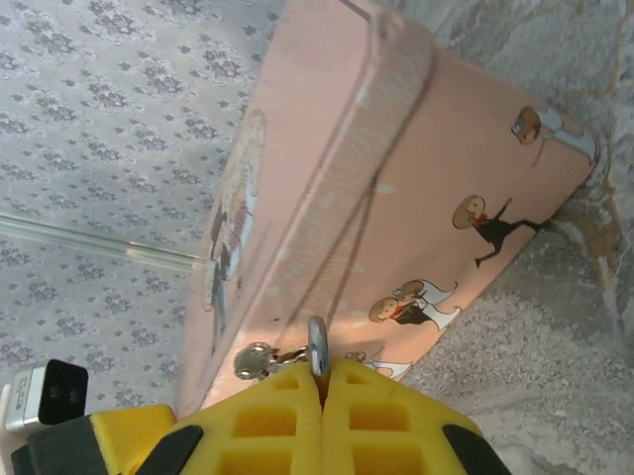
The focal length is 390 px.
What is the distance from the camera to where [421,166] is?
107 mm

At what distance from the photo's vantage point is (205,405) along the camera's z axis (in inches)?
6.37

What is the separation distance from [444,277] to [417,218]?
3.3 cm

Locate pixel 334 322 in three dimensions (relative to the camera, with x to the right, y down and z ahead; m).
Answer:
(0.006, 0.031, 0.142)

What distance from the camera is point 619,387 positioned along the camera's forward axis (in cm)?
10.3

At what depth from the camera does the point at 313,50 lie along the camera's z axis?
0.128 metres

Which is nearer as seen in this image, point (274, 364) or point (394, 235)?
point (394, 235)

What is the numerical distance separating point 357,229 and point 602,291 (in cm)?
7.4

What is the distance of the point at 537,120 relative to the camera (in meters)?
0.111

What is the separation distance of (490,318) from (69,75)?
1.848ft

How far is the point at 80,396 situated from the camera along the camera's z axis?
25.6 cm

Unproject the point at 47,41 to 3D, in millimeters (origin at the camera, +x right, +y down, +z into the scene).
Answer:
(-318, -229, 448)

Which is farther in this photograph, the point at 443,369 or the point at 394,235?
the point at 443,369

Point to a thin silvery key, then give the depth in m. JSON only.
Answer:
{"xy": [317, 350], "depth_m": 0.088}

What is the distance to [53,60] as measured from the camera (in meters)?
0.468

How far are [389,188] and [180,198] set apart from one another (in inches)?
25.08

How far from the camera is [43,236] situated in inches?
29.61

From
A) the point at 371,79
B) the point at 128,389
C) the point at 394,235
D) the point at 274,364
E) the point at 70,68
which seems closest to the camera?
the point at 371,79
